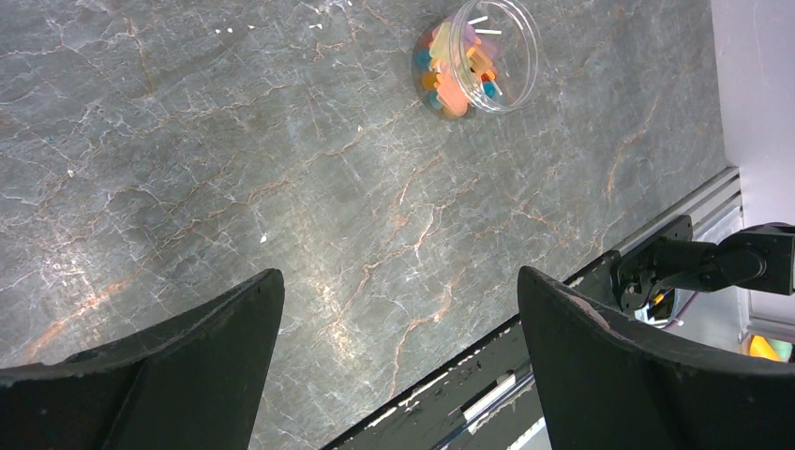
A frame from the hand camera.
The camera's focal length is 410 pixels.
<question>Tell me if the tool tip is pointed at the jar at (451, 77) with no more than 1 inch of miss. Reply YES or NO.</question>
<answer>NO</answer>
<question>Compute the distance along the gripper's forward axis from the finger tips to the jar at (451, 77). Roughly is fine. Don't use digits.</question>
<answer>eight inches</answer>
